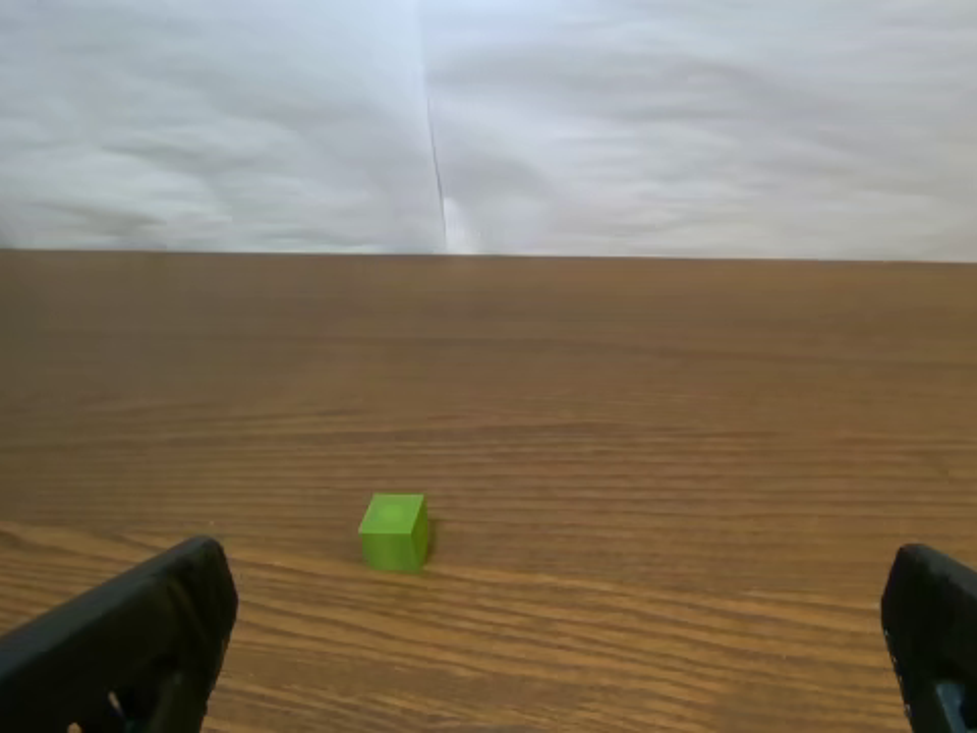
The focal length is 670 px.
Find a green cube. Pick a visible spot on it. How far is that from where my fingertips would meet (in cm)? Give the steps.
Where the fingertips would meet: pixel (557, 579), depth ≈ 9.9 cm
Green cube: pixel (397, 526), depth ≈ 32.3 cm
Ahead = object depth − fingertip depth = 32.3 − 9.9 = 22.4 cm
Right of the fingertips ≈ -7.6 cm
Down from the fingertips ≈ 4.3 cm
Total distance = √(ahead² + right² + down²) = √(22.4² + (-7.6)² + 4.3²) = 24.0 cm
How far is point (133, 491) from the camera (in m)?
0.391
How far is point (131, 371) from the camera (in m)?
0.511
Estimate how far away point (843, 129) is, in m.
0.553
